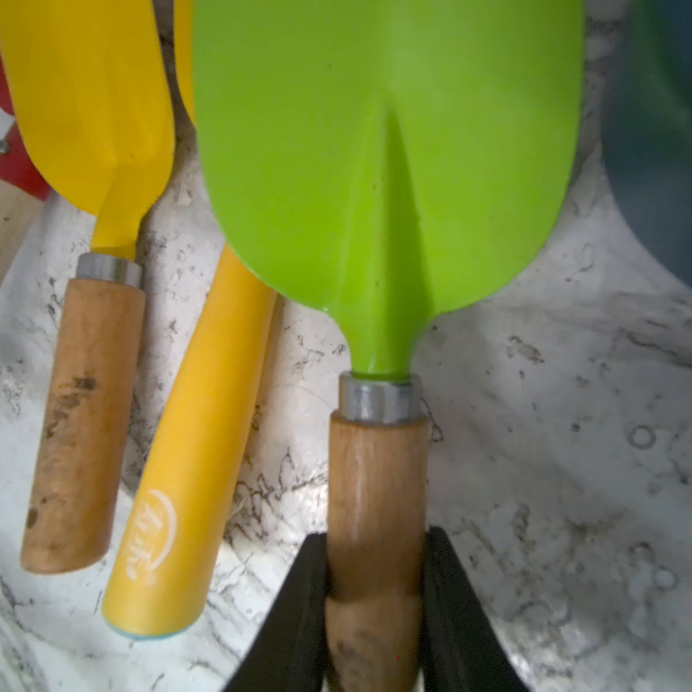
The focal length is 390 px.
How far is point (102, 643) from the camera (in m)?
0.144
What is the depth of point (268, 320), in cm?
11.3
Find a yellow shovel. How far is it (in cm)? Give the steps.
Location: (158, 585)
Edges: (156, 434), (240, 461)
Size in the image = sqrt((240 - 156)^2 + (461 - 434)^2) = 88 px
Actual size ≈ 2.3 cm
Distance from the camera = focal length * actual size / size in the image = 390 * 2.3 / 88 = 10.2 cm
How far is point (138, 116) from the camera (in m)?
0.124
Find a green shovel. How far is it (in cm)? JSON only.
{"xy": [389, 119], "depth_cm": 7.6}
